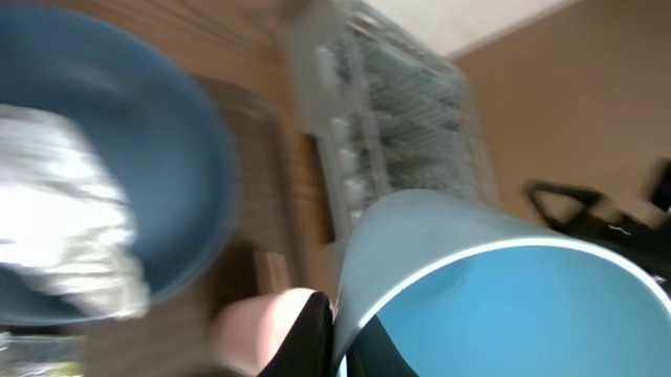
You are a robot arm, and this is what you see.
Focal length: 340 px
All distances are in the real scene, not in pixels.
Find the distance between point (473, 58) and point (67, 119).
=> 35.8 inches
What is the distance between the camera and point (587, 38)?
=> 29.7 inches
Is it more than 18 inches from the camera to point (67, 119)? (yes/no)
=> No
